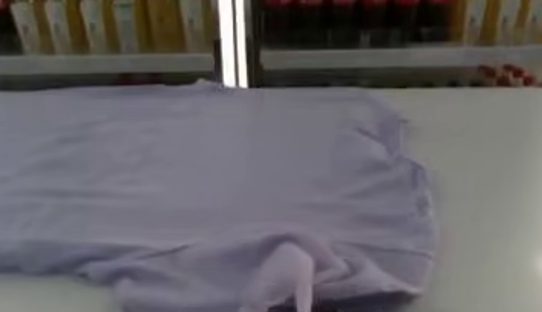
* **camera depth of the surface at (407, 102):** 60.1 cm
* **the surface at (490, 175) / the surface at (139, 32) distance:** 92.1 cm
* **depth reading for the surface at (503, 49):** 113.1 cm
